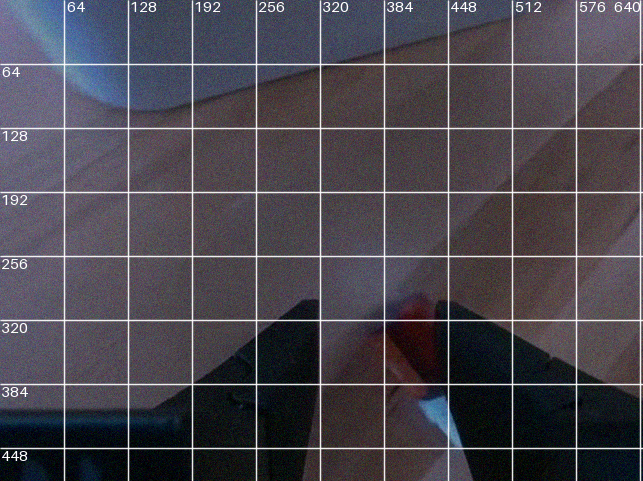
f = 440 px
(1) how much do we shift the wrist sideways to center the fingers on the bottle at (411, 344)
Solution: Right: 0.8 centimeters
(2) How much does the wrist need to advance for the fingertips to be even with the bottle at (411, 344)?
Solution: 0.6 centimeters
